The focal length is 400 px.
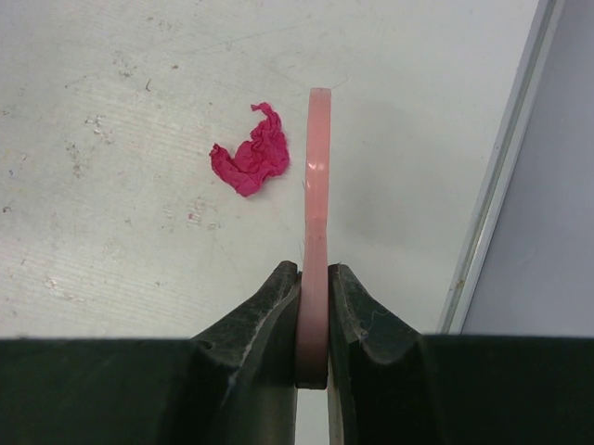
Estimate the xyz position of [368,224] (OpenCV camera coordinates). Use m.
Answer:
(0.068, 0.002, 0.382)

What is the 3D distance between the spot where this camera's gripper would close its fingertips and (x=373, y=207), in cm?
24.4

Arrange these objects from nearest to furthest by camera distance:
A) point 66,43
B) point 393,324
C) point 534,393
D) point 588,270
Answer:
point 534,393 < point 393,324 < point 588,270 < point 66,43

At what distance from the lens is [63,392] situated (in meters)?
0.031

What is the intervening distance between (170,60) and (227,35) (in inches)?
2.17

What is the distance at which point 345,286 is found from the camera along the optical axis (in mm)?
114

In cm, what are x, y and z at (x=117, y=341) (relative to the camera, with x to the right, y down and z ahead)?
(-1.5, 1.0, 3.4)

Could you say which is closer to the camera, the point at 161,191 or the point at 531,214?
the point at 161,191

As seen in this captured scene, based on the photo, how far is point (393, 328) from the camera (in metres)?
0.084

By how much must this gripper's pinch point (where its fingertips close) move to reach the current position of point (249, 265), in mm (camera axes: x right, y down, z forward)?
(-49, 21, 222)

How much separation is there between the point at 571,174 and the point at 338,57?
9.51 inches

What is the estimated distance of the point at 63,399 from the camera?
0.031 m

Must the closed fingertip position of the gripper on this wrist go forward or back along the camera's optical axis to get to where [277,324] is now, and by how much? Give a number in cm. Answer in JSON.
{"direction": "back", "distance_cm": 6.1}

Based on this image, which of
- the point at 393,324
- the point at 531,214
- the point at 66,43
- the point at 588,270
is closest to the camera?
the point at 393,324

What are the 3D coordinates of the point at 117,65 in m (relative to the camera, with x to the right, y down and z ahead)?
(-0.153, -0.135, 0.352)

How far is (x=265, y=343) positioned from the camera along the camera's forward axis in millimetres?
75

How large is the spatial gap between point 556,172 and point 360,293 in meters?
0.360

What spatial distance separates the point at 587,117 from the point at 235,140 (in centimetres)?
32.7

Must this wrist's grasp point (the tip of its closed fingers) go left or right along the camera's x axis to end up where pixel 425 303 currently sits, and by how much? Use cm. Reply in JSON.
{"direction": "right", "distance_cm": 12.1}

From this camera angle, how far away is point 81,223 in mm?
354

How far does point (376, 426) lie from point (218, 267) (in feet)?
1.069

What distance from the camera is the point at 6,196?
347 millimetres

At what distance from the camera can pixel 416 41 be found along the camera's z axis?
380mm

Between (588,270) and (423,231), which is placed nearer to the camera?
(588,270)

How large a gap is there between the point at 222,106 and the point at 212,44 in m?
0.054

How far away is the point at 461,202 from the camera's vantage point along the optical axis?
1.284 ft
